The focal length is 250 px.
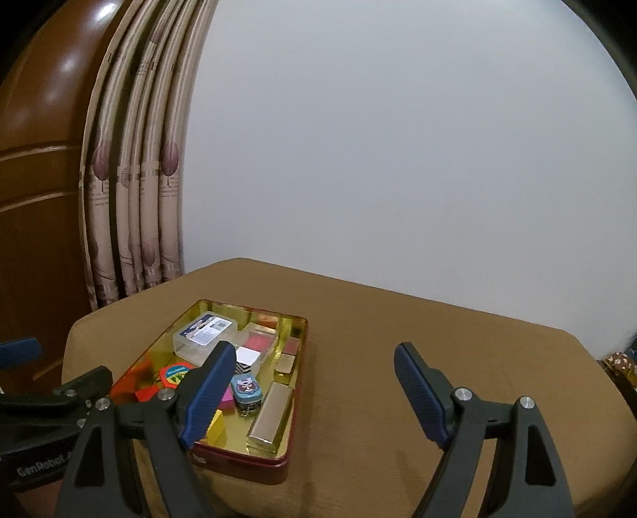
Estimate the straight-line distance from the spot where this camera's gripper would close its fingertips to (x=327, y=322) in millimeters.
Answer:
324

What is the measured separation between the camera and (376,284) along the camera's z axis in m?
0.670

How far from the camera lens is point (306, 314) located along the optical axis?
1.531 feet

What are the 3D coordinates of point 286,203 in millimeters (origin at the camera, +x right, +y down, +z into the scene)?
(-94, -208, 690)

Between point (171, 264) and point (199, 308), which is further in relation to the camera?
point (171, 264)

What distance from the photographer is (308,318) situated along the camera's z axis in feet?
1.484

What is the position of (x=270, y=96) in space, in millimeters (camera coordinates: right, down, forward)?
(-148, -550, 604)

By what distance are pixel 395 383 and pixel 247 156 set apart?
729mm

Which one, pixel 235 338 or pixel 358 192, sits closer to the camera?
pixel 235 338

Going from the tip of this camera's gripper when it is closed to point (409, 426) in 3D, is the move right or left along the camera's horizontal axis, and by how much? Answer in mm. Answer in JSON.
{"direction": "right", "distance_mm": 101}

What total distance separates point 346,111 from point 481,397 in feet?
2.290

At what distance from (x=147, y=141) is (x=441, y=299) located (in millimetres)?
1082

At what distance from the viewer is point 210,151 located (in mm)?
727

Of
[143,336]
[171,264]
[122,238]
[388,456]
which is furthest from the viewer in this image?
[171,264]

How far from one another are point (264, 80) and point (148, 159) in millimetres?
480

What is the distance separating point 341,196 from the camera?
2.077 feet

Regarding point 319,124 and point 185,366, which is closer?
point 185,366

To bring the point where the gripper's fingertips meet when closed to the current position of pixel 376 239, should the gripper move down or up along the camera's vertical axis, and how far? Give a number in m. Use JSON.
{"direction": "up", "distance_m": 0.130}

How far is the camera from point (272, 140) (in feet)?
2.122

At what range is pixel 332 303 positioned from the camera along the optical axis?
1.728 ft

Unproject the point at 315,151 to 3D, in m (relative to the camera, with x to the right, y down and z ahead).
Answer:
(-0.010, -0.340, 0.618)

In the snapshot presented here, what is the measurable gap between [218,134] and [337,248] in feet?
1.870

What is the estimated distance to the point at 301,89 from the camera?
22.46 inches

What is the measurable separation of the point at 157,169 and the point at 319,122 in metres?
0.600

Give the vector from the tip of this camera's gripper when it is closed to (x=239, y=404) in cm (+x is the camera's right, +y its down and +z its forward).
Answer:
(-8.5, 10.1, 9.6)

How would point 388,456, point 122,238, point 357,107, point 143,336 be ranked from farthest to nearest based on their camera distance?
point 122,238, point 357,107, point 143,336, point 388,456

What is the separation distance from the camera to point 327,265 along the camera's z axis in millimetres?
703
